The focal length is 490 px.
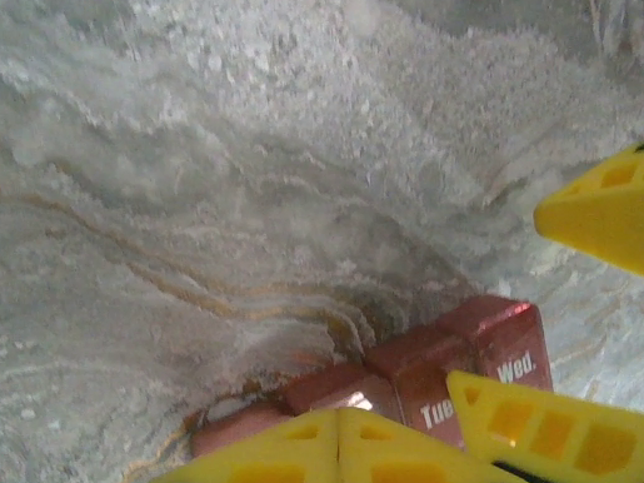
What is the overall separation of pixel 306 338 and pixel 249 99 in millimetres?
71

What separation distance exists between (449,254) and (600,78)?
0.095m

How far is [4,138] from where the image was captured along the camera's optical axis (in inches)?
4.50

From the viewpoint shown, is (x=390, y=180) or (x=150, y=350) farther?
(x=390, y=180)

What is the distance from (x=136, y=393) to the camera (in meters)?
0.131

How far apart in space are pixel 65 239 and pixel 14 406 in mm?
43

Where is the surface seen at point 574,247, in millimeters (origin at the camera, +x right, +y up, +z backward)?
(89, -2, -171)

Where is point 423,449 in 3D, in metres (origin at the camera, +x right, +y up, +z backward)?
(0.014, -0.030, -0.069)

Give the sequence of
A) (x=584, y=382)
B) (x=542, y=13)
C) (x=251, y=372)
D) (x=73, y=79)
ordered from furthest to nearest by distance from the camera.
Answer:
(x=584, y=382) → (x=542, y=13) → (x=251, y=372) → (x=73, y=79)

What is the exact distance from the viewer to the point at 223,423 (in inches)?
5.30

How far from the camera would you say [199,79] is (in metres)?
0.130

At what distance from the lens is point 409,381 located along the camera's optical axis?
13.7 cm

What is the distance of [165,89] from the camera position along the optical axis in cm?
12.7

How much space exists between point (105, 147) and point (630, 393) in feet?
0.759

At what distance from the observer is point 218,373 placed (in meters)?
0.139

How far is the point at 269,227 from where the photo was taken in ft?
0.463

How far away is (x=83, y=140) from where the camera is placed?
121 mm

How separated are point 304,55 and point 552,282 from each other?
12.6 centimetres

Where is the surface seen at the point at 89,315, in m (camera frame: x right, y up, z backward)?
(-0.059, -0.019, -0.125)

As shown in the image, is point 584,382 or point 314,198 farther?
point 584,382

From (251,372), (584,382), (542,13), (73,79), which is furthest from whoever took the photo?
(584,382)

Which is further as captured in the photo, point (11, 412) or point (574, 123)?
point (574, 123)
